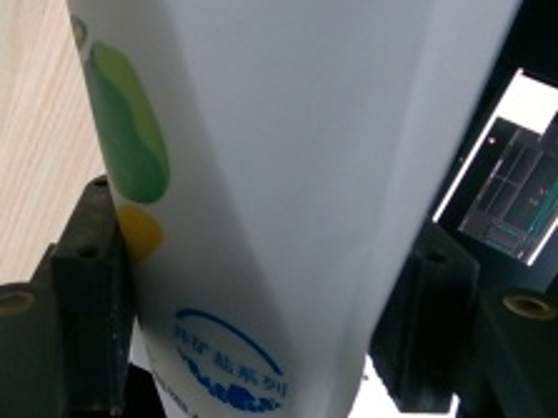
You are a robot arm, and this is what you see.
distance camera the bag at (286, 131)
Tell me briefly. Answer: The camera is 2.5 inches from the bag at (286, 131).
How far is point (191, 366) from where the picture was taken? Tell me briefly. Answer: Estimated at 3.5 inches.
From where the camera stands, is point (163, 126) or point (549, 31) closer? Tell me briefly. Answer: Point (163, 126) is the nearer one.
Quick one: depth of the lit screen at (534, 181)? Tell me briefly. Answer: The lit screen at (534, 181) sits about 50.4 inches away.
